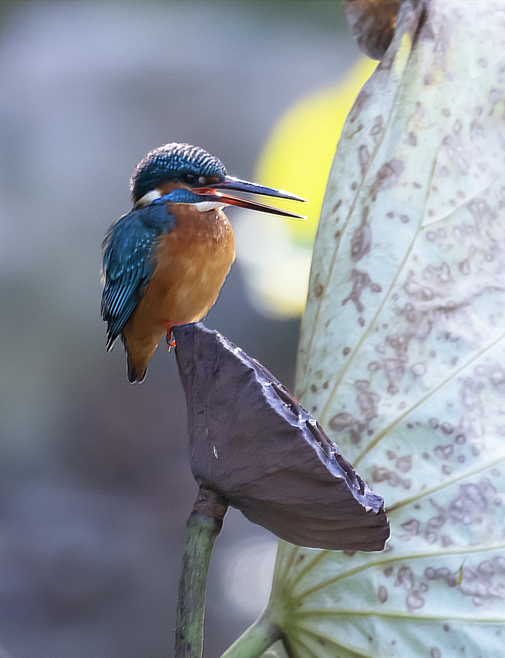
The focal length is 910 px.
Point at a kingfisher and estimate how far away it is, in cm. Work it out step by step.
Position in the image: (170, 247)
Edges: (129, 380), (214, 156)
Apparent span = √((214 − 129)² + (380 − 156)²) = 240 px
Real span ≈ 9.1 cm
Depth = focal length × real span / apparent span = 910 × 9.1 / 240 = 34.5 cm
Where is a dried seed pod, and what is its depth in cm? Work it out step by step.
Position in the image: (270, 451)
Edges: (173, 329), (361, 550)
Apparent span = √((361 − 173)² + (550 − 329)²) = 290 px
Real span ≈ 8.8 cm
Depth = focal length × real span / apparent span = 910 × 8.8 / 290 = 27.6 cm
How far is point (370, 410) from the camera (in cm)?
33.1
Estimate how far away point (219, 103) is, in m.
0.46
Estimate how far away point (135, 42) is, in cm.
44.8
